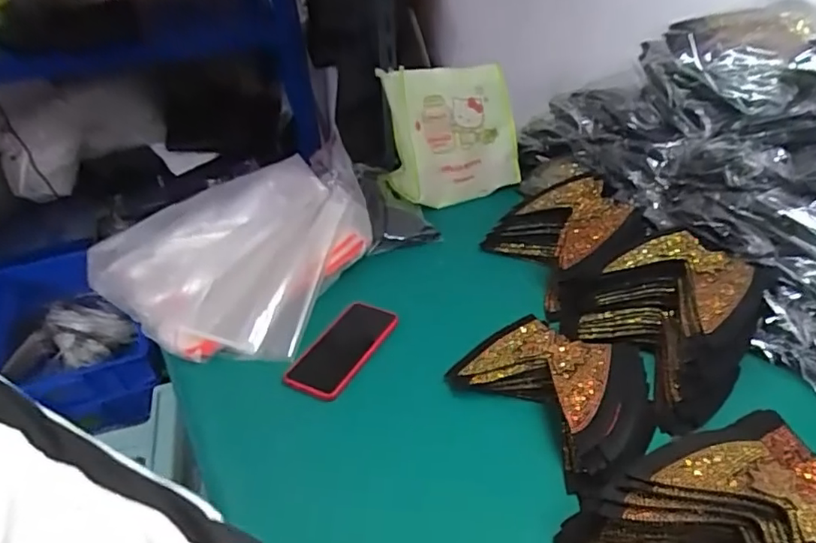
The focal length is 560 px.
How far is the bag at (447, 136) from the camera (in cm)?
105.3
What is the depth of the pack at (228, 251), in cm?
88.5
